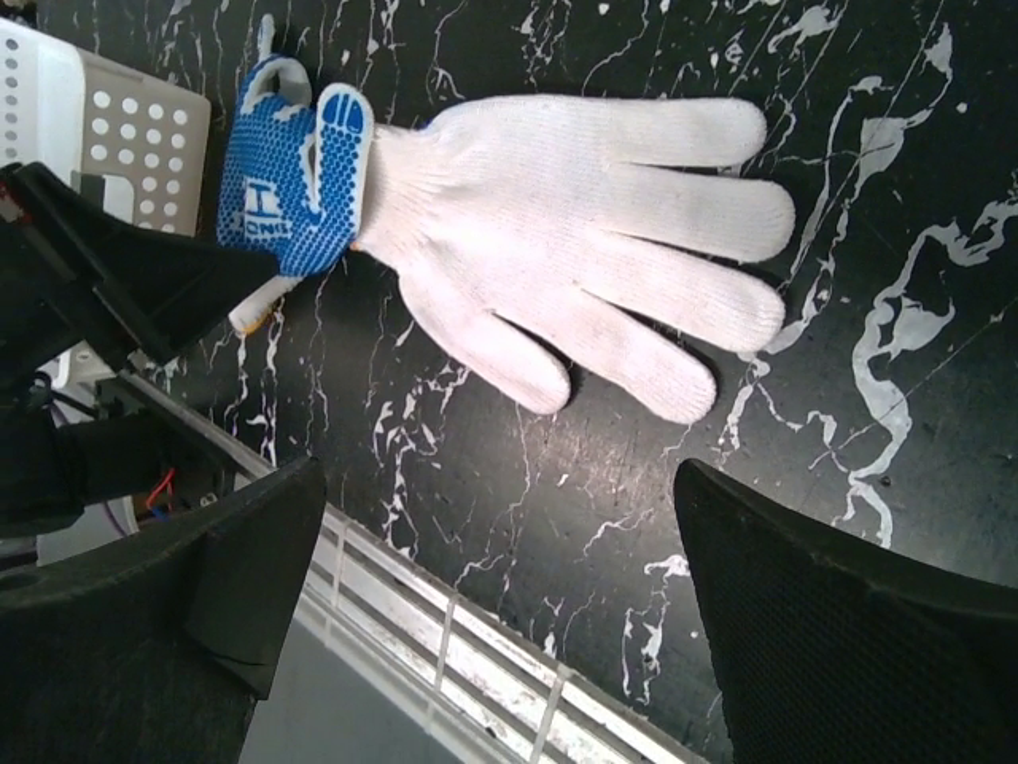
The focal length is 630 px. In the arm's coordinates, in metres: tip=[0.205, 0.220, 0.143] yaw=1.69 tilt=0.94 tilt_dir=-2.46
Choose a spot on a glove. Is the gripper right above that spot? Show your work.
Glove: pixel (528, 214)
Spot straight below the gripper: (686, 411)
Gap right in the picture ≈ -0.072 m
Gap up in the picture ≈ 0.082 m
Picture right, in the arm's axes = (cos(yaw), sin(yaw)) = (cos(1.69), sin(1.69)) = (-0.119, 0.993)
Picture up, in the arm's axes = (-sin(yaw), cos(yaw)) = (-0.993, -0.119)
Move = gap right · picture right + gap up · picture up = -0.072 · (-0.119, 0.993) + 0.082 · (-0.993, -0.119) = (-0.073, -0.081) m
New position = tip + move = (0.205, 0.220) + (-0.073, -0.081) = (0.132, 0.139) m
Distance to move = √((-0.073)² + (-0.081)²) = 0.109 m
Lined up (within 0.02 m)? 0.109 ≥ 0.02, so no
